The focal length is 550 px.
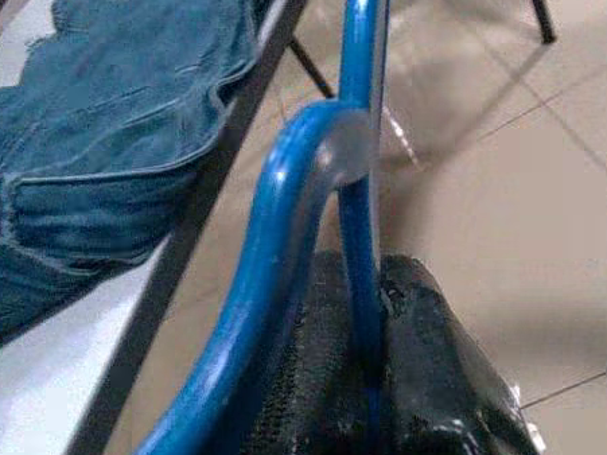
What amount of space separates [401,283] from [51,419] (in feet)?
0.66

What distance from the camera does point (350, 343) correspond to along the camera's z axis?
0.07 meters

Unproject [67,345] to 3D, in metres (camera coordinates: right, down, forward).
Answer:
(-0.106, 0.053, 0.247)

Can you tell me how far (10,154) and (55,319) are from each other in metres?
0.19

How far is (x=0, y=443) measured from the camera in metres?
0.23

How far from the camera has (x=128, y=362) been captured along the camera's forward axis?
9.22 inches

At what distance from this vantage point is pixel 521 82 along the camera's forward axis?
48.44 inches

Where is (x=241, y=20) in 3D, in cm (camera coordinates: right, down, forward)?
(-3.6, -11.9, 32.1)

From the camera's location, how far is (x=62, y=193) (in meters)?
0.25

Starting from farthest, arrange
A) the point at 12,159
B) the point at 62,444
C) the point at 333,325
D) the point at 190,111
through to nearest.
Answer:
the point at 12,159 > the point at 190,111 > the point at 62,444 > the point at 333,325

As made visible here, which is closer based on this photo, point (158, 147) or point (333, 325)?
point (333, 325)

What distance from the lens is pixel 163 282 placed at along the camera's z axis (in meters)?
0.25

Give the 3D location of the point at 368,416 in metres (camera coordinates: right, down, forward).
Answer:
(0.007, 0.022, 0.063)

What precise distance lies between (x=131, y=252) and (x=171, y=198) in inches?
1.21

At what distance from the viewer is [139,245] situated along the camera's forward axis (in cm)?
24.8

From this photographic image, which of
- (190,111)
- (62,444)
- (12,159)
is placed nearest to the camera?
(62,444)

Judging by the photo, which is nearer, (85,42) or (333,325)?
(333,325)

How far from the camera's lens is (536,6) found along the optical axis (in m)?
1.21

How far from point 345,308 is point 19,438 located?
0.21 meters

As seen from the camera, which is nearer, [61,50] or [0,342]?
[0,342]

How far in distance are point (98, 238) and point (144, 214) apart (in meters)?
0.02

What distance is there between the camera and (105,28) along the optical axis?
48.4 cm

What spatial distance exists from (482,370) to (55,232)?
0.23 meters
